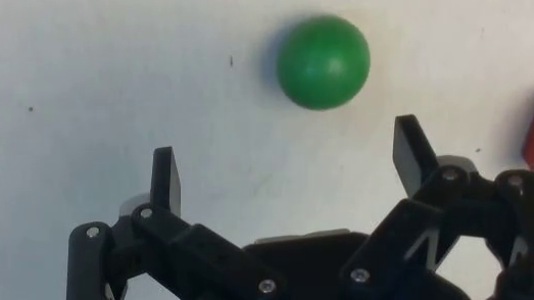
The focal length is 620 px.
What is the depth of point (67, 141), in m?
0.359
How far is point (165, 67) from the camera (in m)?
0.328
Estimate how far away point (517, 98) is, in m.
0.337
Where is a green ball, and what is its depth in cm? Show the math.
Location: (324, 56)
Edges: (277, 62), (369, 62)
Size in pixels = 369 − 277 = 92 px
Physical size ≈ 4.3 cm
Depth = focal length × physical size / size in pixels = 620 × 4.3 / 92 = 29.0 cm
